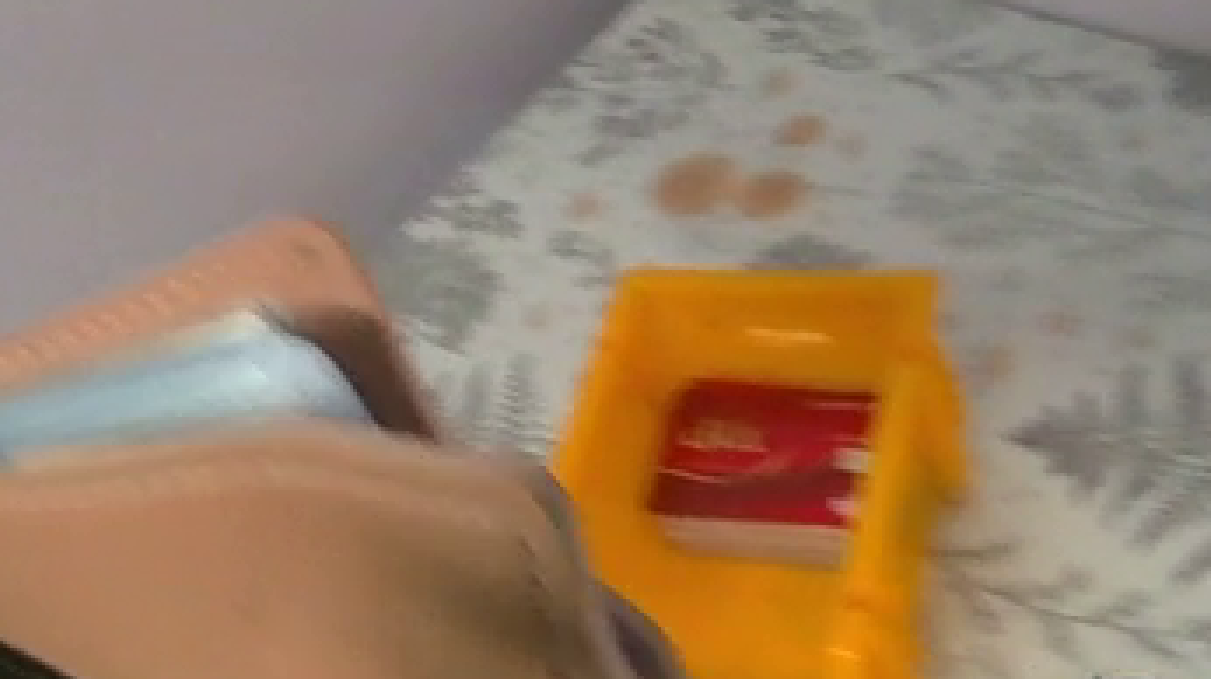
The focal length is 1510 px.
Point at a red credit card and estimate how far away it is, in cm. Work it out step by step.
Position in the image: (761, 474)
Edge pixels: (753, 550), (770, 386)
Size in pixels = sqrt((770 - 753)**2 + (550 - 386)**2) = 165 px
Real size ~ 6.0 cm
Distance = focal length * real size / size in pixels = 1510 * 6.0 / 165 = 54.9 cm
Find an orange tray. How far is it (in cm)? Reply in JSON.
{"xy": [792, 631], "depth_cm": 51.9}
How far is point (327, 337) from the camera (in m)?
0.133
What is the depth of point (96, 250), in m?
0.695
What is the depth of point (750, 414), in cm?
54.6
